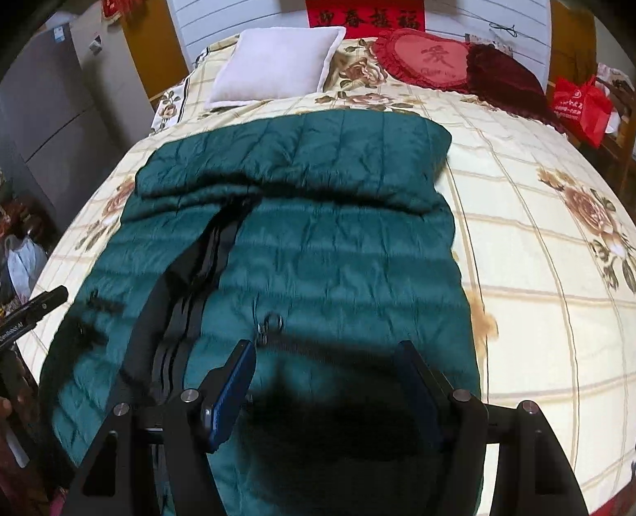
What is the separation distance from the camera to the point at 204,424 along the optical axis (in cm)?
5.9

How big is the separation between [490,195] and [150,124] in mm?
1770

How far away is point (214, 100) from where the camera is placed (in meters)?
0.691

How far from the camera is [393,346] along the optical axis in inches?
5.81

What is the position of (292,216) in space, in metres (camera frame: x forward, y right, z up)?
(0.240, -0.025, 0.040)

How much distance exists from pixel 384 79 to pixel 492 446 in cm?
108.1

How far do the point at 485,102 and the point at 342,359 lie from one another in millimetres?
972

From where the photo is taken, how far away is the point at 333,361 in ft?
0.481

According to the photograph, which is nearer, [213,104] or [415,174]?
[415,174]

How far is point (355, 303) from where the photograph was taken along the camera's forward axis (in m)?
0.170

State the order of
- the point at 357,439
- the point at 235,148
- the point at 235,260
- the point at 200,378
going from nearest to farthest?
1. the point at 357,439
2. the point at 200,378
3. the point at 235,260
4. the point at 235,148

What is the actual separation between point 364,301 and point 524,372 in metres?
0.147

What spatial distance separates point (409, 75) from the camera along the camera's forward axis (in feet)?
2.474

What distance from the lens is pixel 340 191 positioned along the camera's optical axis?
22.7 centimetres

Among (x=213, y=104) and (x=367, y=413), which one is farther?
(x=213, y=104)

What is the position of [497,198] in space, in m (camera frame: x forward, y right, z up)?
(0.258, 0.228, 0.081)

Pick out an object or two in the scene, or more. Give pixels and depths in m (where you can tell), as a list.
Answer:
- red bag (581, 104)
- dark red cushion (502, 75)
- pocket zipper (274, 322): 0.169 m

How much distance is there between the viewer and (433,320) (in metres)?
0.151
